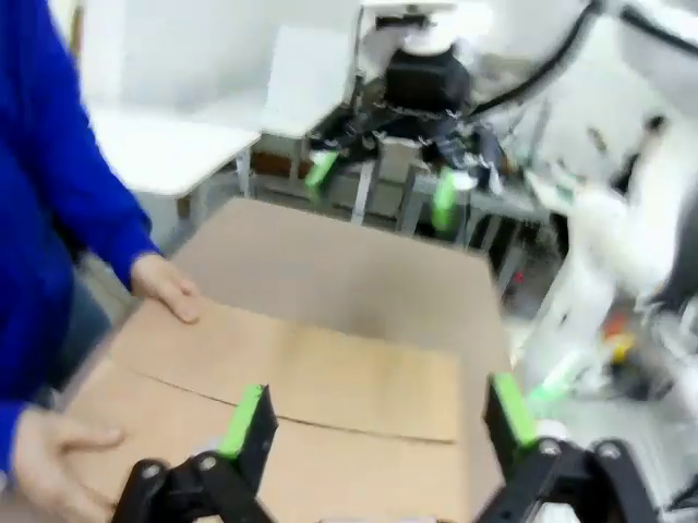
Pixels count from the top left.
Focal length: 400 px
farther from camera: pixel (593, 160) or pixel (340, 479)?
Pixel (593, 160) is further.
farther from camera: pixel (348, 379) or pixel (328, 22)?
Pixel (328, 22) is further.
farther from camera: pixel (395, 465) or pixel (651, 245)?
Pixel (651, 245) is further.
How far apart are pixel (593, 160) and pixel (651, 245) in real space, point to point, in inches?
Somewhere around 128.2 in.
